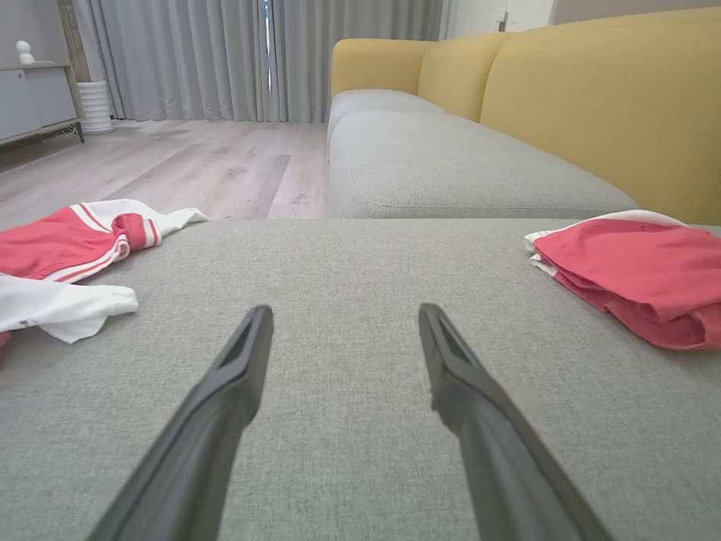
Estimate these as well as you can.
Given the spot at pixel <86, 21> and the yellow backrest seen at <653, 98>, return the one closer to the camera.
The yellow backrest seen at <653, 98>
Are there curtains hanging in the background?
Yes, grey curtains hang at the back of the room.
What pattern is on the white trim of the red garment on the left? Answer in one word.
Stripes
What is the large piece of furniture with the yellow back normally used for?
Sitting or lounging on
